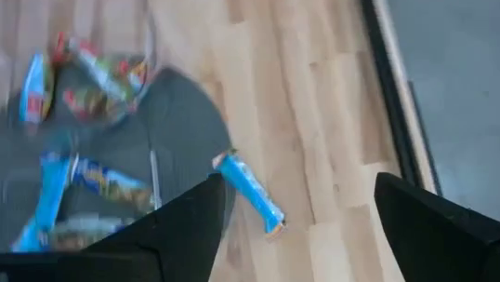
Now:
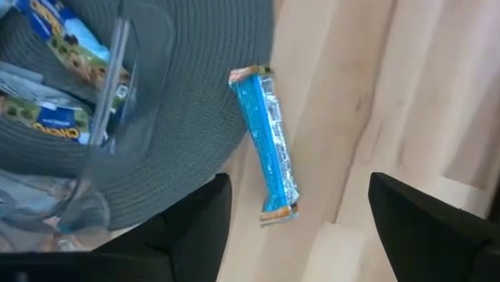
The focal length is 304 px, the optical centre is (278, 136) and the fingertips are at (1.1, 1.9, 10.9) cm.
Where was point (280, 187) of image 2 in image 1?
[269, 213]
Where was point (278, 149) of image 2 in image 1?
[258, 191]
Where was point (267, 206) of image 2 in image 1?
[266, 229]
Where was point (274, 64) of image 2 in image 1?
[235, 145]
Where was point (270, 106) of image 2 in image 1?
[243, 168]
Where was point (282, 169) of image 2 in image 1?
[266, 201]
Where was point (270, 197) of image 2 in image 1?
[266, 222]
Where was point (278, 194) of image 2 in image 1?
[270, 217]
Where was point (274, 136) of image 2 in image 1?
[252, 184]
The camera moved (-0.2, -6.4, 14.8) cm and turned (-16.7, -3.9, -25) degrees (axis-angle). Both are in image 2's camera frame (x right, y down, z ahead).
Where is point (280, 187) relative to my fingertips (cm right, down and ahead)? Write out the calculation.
In image 1: (269, 213)
Lens distortion: small
Without the rotation = (269, 213) rotated by (16.7, 3.9, 25) degrees = (277, 119)
Parallax in y = 119 - 187 = -68 px
Pixels from centre = 119 - 136 = -17 px
Depth = (focal length * move down - pixels from centre * move ahead) / parallax = (304 * (-6.4) - (-17) * 14.8) / (-68) = (-1945.6 - (-251.6)) / (-68) = -1694 / (-68) = 24.9 cm
Right of the camera = (x - centre x) * depth / focal length = (280 - 278) * 24.9 / 304 = 0.2 cm
Down from the camera = (y - centre y) * depth / focal length = (187 - 136) * 24.9 / 304 = 4.2 cm
Offset = (right, down, depth) - fingertips = (0.2, 4.2, 24.9) - (1.1, 1.9, 10.9) = (-0.9, 2.3, 14.0) cm
Is that point where the fingertips would close? no
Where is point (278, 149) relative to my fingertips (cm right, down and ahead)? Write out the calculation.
In image 1: (258, 191)
Lens distortion: small
Without the rotation = (258, 191) rotated by (16.7, 3.9, 25) degrees = (276, 95)
Parallax in y = 95 - 149 = -54 px
Pixels from centre = 95 - 136 = -41 px
Depth = (focal length * move down - pixels from centre * move ahead) / parallax = (304 * (-6.4) - (-41) * 14.8) / (-54) = (-1945.6 - (-606.8)) / (-54) = -1338.8 / (-54) = 24.8 cm
Right of the camera = (x - centre x) * depth / focal length = (278 - 278) * 24.8 / 304 = 0.0 cm
Down from the camera = (y - centre y) * depth / focal length = (149 - 136) * 24.8 / 304 = 1.1 cm
Offset = (right, down, depth) - fingertips = (0.0, 1.1, 24.8) - (1.1, 1.9, 10.9) = (-1.1, -0.8, 13.9) cm
Is that point where the fingertips would close? no
